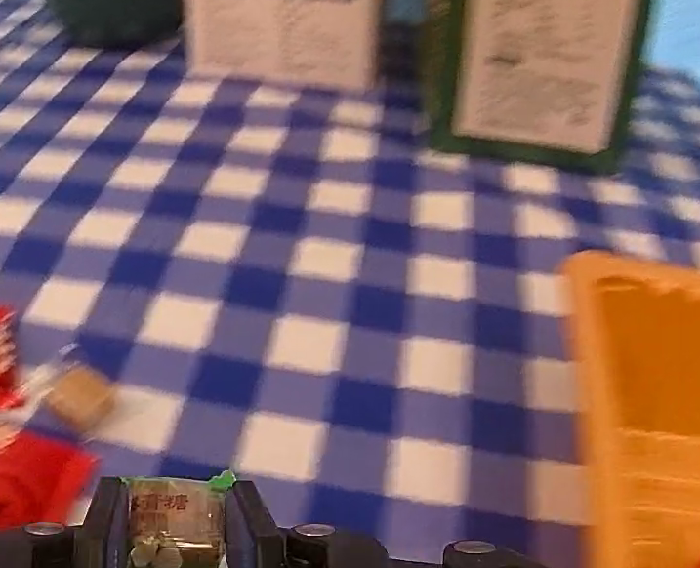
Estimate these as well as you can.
Question: What's the as-the-crow-flies distance from the surface at (x=172, y=365) to the surface at (x=441, y=301) (meters)?
Answer: About 0.124m.

Question: Can you tell how far the surface at (x=172, y=365) is from the camera (meters)?
Answer: About 0.286m.

Question: Work out how much farther the surface at (x=676, y=213) lies from the camera than the surface at (x=437, y=262) does. (Unit: meters)
Answer: About 0.061m.

Question: Looking at this photo, what's the depth of the surface at (x=503, y=348) (meters)?
Answer: About 0.312m.

Question: Between the surface at (x=676, y=213) and the surface at (x=437, y=262), what's the distance (meters)?
Answer: About 0.172m.

Question: What's the length of the vector from the surface at (x=594, y=72) to the surface at (x=50, y=376) (meters)?
Answer: About 0.330m.

